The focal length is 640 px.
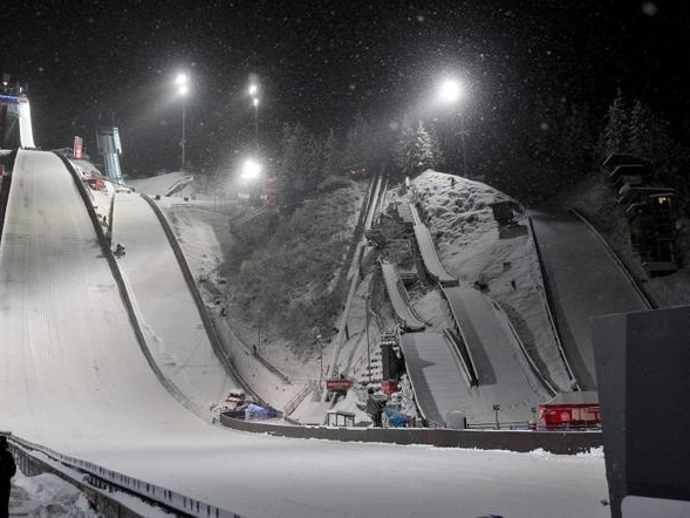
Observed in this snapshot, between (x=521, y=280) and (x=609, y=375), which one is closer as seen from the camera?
(x=609, y=375)

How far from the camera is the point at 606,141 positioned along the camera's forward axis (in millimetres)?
50496

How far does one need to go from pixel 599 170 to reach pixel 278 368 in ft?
109

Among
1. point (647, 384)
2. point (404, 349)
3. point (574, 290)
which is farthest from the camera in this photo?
point (574, 290)

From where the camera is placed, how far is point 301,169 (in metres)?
62.3

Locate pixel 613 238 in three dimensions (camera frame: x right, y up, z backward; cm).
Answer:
(1789, 137, -4246)

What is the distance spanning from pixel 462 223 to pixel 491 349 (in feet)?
49.4

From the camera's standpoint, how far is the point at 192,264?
4950 centimetres

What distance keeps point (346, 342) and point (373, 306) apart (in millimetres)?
2762

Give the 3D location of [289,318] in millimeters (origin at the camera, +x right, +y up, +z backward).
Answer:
(-3448, -3702, -39772)

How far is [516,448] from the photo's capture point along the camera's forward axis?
13.3m

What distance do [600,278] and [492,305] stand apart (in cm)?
739

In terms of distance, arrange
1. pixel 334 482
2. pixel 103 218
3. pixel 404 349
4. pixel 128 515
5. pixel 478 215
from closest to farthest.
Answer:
pixel 128 515 < pixel 334 482 < pixel 404 349 < pixel 478 215 < pixel 103 218

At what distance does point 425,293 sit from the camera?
36.6m

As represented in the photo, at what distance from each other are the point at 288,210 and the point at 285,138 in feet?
65.0

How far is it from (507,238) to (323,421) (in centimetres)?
1888

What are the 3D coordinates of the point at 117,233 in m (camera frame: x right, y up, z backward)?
(-18.84, 2.09, -52.63)

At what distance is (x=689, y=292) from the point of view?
33.8 meters

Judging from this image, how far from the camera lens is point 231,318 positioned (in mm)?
42229

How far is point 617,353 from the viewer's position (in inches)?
131

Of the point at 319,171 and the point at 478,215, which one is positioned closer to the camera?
the point at 478,215

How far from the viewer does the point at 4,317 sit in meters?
35.8

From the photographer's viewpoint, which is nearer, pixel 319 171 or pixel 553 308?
pixel 553 308
